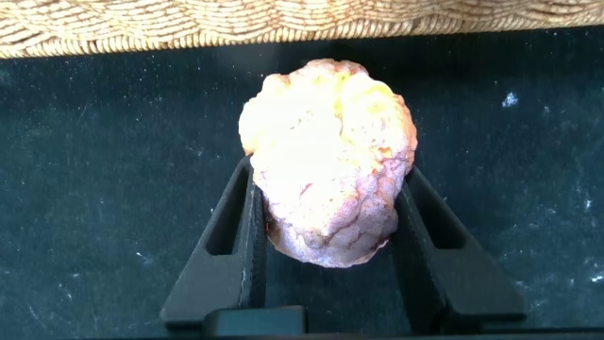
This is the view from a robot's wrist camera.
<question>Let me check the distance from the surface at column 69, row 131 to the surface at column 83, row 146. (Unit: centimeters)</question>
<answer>Looks like 1.0 cm.</answer>
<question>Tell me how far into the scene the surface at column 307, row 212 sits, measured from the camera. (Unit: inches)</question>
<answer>It's about 3.6 in away.</answer>
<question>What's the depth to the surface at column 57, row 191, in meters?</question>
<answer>Roughly 0.149 m.</answer>
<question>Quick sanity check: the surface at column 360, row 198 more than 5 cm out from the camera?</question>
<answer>yes</answer>
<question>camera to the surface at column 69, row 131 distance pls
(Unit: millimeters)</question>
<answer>Estimated at 145 mm.</answer>
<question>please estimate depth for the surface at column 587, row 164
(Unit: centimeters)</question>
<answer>The depth is 13.4 cm.</answer>
